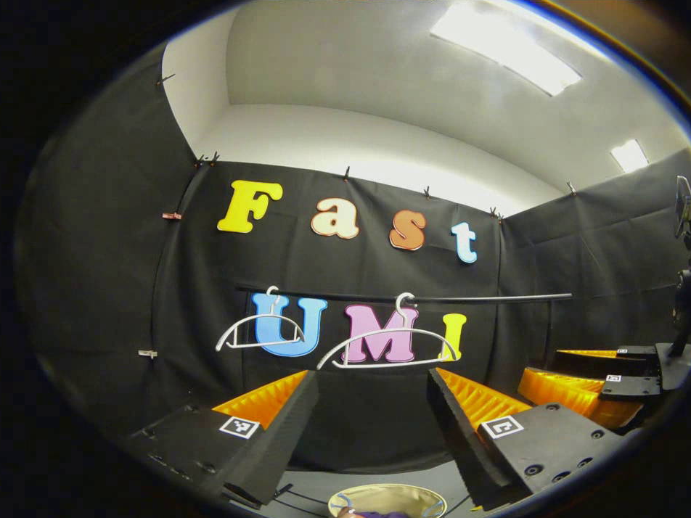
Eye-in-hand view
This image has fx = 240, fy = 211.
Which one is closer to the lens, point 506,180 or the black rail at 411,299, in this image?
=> the black rail at 411,299
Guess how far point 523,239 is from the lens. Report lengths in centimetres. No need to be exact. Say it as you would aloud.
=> ninety-eight centimetres
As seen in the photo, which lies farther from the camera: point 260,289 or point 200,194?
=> point 200,194
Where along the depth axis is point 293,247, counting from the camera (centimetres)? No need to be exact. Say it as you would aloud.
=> one hundred six centimetres
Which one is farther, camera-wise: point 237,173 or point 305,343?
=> point 237,173
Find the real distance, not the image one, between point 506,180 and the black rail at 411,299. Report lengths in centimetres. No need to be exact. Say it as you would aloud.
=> two hundred twenty-one centimetres
